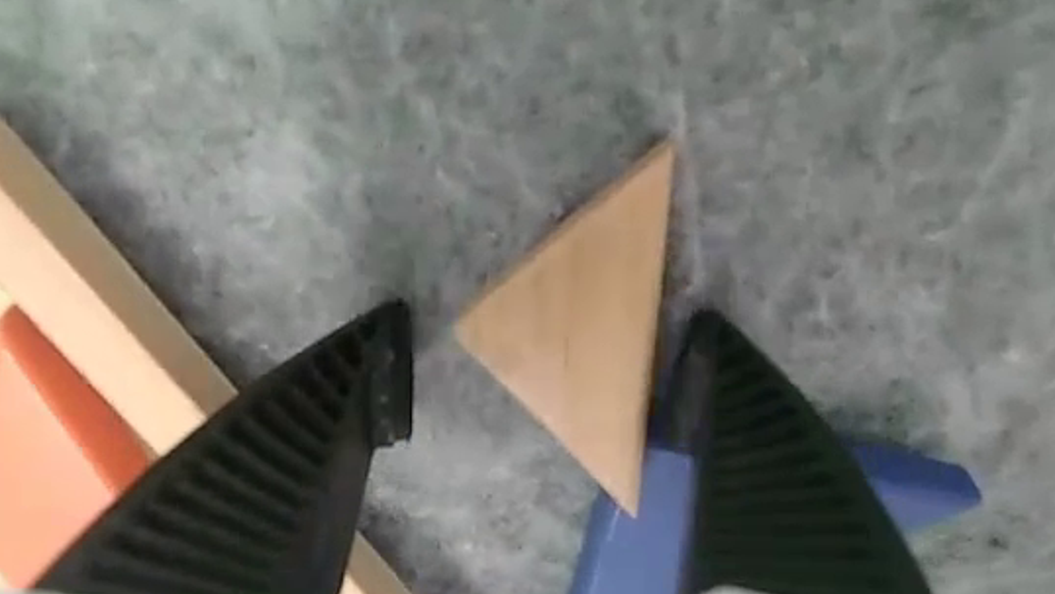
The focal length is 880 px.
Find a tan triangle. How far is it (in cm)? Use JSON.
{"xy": [565, 328], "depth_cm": 11.1}
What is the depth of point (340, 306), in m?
0.12
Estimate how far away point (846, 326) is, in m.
0.12
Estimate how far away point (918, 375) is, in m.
0.12
